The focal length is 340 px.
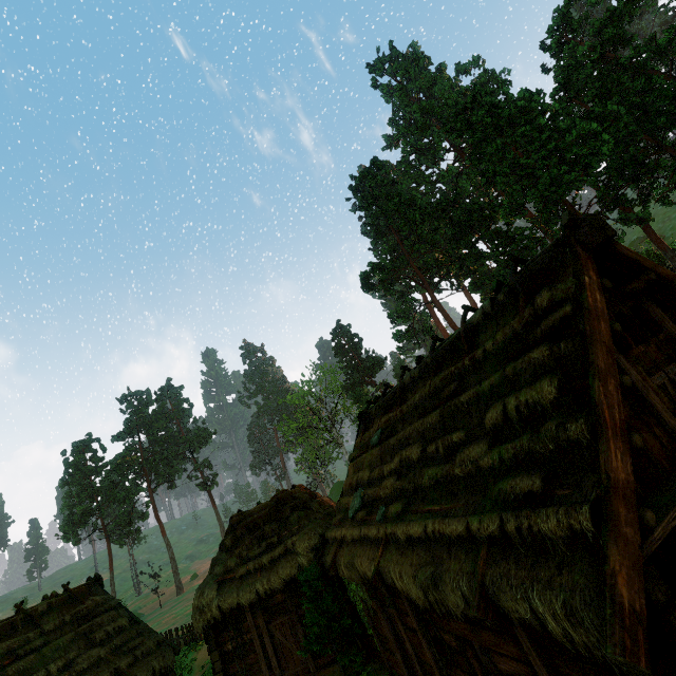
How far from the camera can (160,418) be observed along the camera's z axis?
65.4 meters

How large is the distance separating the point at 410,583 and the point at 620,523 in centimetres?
477

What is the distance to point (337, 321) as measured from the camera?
183 feet

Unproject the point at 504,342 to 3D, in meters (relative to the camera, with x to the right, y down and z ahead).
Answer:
(3.52, 0.10, 7.16)

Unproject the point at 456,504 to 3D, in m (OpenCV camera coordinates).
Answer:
(2.24, 3.13, 6.36)

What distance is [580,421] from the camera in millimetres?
4422

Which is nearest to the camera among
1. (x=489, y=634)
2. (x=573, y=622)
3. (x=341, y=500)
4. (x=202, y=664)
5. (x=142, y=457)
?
(x=573, y=622)

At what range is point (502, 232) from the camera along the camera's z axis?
106ft

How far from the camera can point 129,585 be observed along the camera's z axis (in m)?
71.2

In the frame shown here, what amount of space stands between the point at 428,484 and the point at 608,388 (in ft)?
13.9

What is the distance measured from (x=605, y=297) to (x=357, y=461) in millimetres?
10141

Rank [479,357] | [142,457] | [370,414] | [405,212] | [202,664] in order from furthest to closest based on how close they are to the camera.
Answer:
1. [142,457]
2. [405,212]
3. [202,664]
4. [370,414]
5. [479,357]

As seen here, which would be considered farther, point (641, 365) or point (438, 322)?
point (438, 322)

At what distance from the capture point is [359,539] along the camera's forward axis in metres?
10.5

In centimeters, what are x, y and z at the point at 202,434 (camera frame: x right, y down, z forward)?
(-2552, 1817, 6356)

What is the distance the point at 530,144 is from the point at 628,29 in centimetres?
8599

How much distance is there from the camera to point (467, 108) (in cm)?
3419

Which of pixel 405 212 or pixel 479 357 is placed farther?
pixel 405 212

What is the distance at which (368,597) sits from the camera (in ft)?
34.9

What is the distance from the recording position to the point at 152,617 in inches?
1742

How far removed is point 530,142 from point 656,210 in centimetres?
5109

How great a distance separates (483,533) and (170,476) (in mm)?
72267
